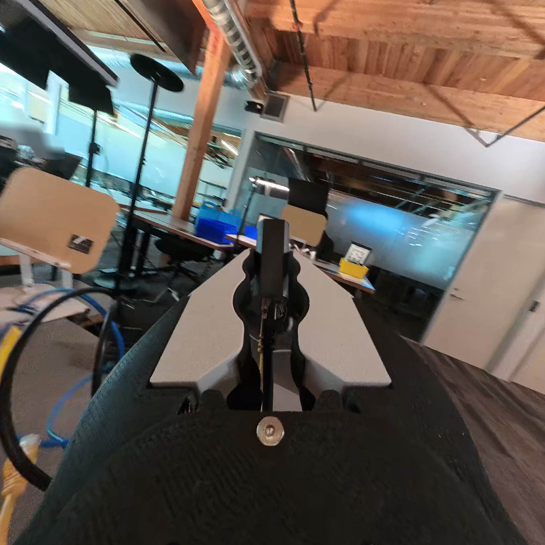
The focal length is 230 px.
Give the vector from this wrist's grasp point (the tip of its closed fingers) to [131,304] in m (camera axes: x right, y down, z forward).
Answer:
(-0.467, 0.120, 0.607)

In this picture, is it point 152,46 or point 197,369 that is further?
point 152,46

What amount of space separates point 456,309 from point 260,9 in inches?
178.44

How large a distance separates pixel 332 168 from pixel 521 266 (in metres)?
2.992

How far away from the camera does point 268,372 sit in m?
0.123

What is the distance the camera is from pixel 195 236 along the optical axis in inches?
78.08

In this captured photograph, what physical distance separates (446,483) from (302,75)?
4.651m

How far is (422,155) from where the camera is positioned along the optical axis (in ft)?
10.712

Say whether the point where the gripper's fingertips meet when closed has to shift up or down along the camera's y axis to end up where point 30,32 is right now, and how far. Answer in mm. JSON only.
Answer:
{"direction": "up", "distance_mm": 524}

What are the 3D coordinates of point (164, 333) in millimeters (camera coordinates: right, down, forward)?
(-37, 21, 79)

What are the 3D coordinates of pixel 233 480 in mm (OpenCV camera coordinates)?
(-7, 39, 43)

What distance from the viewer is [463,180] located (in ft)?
10.401

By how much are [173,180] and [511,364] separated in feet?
20.995

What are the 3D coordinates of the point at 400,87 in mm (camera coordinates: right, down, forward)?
(1771, -2546, 3152)

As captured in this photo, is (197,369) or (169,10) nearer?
(197,369)

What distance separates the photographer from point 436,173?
10.659ft

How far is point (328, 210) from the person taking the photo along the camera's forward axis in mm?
3805

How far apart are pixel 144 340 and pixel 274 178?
4274 mm

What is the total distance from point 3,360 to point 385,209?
158.72 inches

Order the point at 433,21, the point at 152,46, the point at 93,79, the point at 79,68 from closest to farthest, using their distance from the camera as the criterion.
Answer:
the point at 79,68 → the point at 93,79 → the point at 433,21 → the point at 152,46

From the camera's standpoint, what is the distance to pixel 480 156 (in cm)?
307.1

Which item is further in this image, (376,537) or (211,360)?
(211,360)

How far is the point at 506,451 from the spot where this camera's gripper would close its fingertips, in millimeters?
2842

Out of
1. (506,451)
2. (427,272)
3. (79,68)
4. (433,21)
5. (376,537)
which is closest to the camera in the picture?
(376,537)

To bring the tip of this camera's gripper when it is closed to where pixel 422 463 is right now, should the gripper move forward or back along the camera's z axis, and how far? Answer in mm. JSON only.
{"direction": "back", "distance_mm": 108}

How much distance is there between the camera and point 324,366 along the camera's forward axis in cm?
6.8

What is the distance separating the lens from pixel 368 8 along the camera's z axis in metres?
2.149
